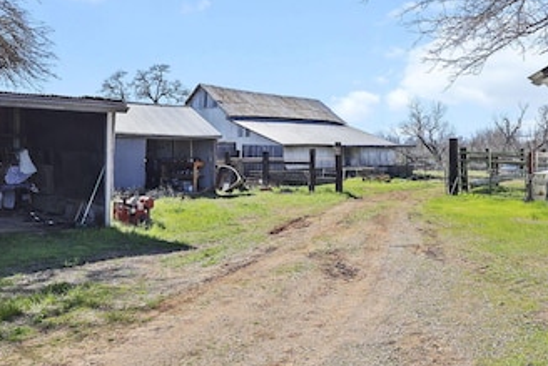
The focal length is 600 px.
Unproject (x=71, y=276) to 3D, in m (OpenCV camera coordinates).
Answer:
(-2.48, 1.12, 7.96)

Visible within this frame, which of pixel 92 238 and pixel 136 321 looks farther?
pixel 92 238

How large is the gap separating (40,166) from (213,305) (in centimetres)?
920

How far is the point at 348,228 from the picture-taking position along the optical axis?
12.1 meters

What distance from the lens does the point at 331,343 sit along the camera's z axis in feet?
17.1

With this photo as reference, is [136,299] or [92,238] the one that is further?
[92,238]

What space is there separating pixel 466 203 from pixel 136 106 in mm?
14311

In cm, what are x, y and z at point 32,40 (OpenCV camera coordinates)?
(-565, -338, 1463)

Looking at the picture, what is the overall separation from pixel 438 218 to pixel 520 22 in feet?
23.2

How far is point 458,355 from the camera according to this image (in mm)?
4788

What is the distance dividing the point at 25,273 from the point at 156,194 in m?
12.2

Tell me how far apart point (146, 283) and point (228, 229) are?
4.36 meters

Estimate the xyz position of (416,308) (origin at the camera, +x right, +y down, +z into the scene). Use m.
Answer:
(1.46, 1.26, 6.20)

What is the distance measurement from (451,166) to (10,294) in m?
14.4

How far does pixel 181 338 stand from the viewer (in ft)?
18.0

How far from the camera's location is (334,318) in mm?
5942

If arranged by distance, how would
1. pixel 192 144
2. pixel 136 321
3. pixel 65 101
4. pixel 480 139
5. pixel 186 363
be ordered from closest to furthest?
pixel 186 363 < pixel 136 321 < pixel 65 101 < pixel 192 144 < pixel 480 139

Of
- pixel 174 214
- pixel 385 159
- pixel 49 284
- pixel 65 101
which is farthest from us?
pixel 385 159

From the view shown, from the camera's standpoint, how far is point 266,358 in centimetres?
491

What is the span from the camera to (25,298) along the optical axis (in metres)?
6.87

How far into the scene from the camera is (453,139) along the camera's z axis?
1806 centimetres

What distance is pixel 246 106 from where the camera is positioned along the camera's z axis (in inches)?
1339

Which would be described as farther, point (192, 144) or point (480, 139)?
point (480, 139)
